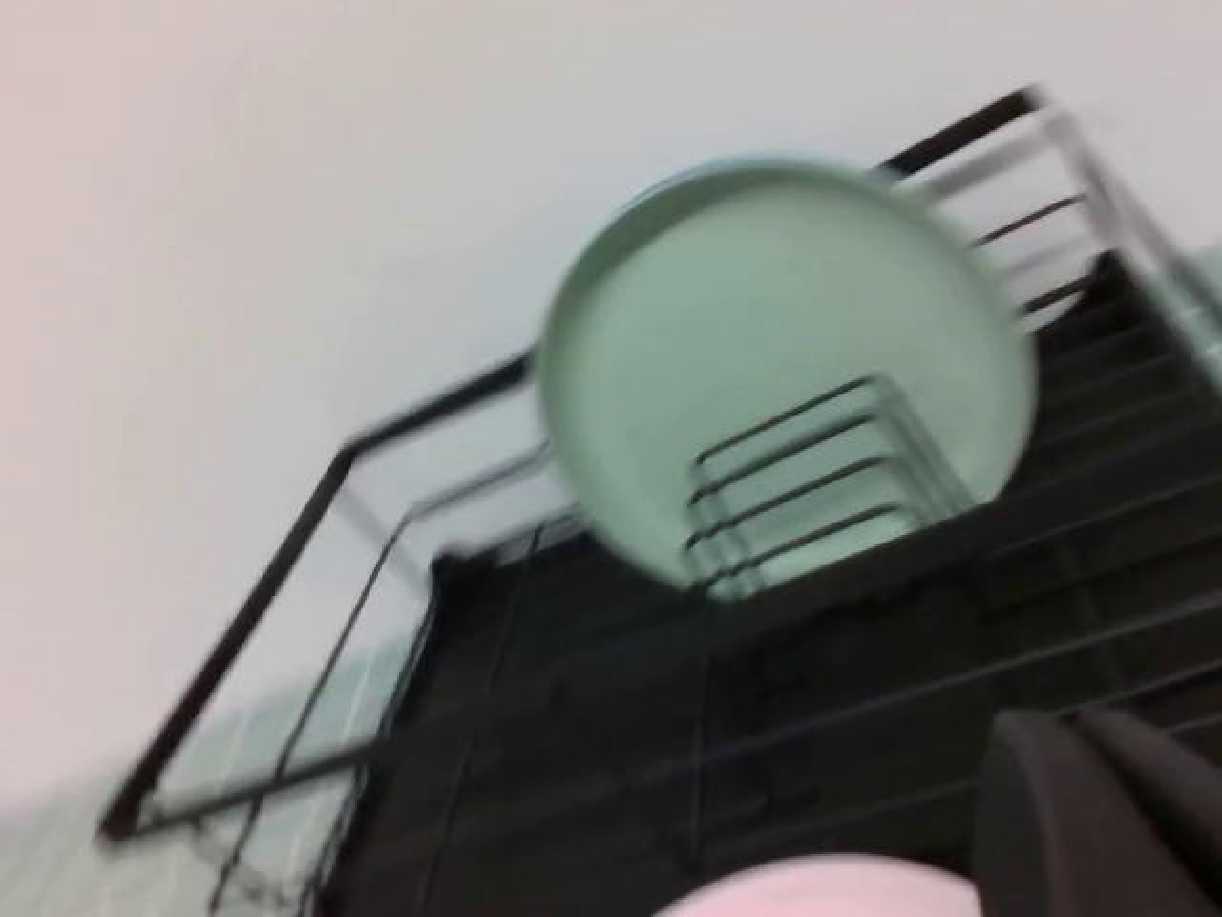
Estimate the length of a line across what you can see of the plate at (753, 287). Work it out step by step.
Actual size ≈ 19.3 cm
Edges: (554, 449), (989, 275)
Size in the image = √((989 - 554)² + (449 - 275)²) = 469 px
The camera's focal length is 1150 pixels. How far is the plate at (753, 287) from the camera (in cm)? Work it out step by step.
Distance = focal length × actual size / size in the image = 1150 × 19.3 / 469 = 47.3 cm
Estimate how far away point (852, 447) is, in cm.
49.6
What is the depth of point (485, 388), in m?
0.673
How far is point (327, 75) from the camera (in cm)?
59.4
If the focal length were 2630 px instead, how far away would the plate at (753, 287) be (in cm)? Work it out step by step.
Distance = focal length × actual size / size in the image = 2630 × 19.3 / 469 = 108.2 cm
